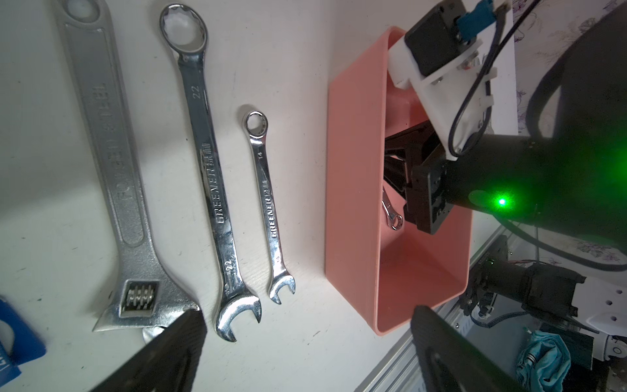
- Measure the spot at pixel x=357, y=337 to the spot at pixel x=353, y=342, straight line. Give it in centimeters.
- 0.7 centimeters
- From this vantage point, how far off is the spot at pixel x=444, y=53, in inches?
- 5.6 inches
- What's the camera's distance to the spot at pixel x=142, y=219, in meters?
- 0.159 meters
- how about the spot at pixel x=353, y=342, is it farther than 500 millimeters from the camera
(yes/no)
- no
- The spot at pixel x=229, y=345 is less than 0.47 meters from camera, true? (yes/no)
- yes
